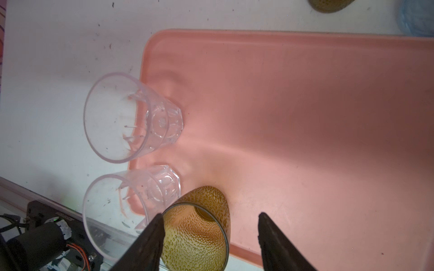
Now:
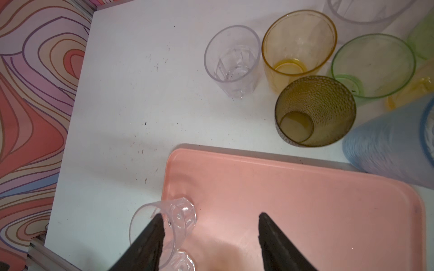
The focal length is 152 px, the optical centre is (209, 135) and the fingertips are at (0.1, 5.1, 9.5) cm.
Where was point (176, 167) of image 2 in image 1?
[156, 63]
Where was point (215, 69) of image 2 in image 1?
out of view
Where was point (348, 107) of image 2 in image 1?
out of view
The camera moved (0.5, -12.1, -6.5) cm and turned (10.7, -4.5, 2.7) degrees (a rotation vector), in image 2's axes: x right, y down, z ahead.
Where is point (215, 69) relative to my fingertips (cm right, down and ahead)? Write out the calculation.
Same point in image 1: out of view, so can't triangulate
Estimated depth ≈ 25.7 cm
Right of the camera ≈ 1.1 cm
Down from the camera ≈ -10.4 cm
Offset = (right, down, depth) − fingertips = (1.1, -10.4, 25.7) − (0.1, 5.1, 9.5) = (1.0, -15.5, 16.2) cm
Would the fingertips close on that exact spot? no
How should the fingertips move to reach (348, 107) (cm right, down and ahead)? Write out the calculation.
Same point in image 1: out of view, so can't triangulate
Estimated depth ≈ 16.3 cm
Right of the camera ≈ 14.9 cm
Down from the camera ≈ -2.8 cm
Offset = (right, down, depth) − fingertips = (14.9, -2.8, 16.3) − (0.1, 5.1, 9.5) = (14.8, -7.9, 6.8) cm
Would the fingertips close on that exact spot? no
